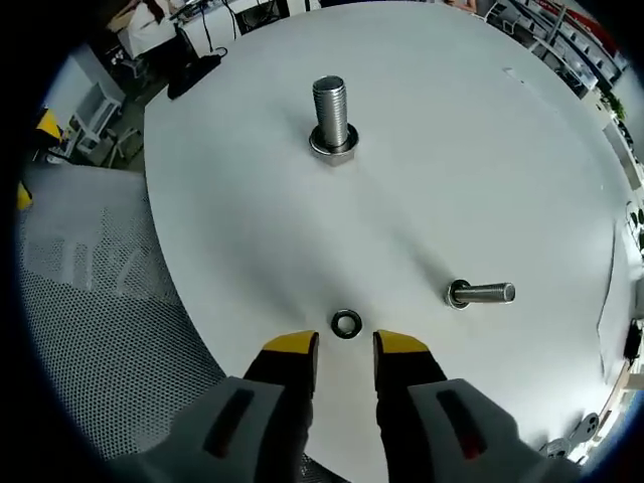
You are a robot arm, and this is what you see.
point [319, 119] observed depth ... 0.119 m
point [294, 103] / point [488, 379] distance ... 0.308 m
distance between point [291, 89] and point [400, 243] ... 0.198 m
distance between point [490, 157] and point [319, 119] ... 0.163 m
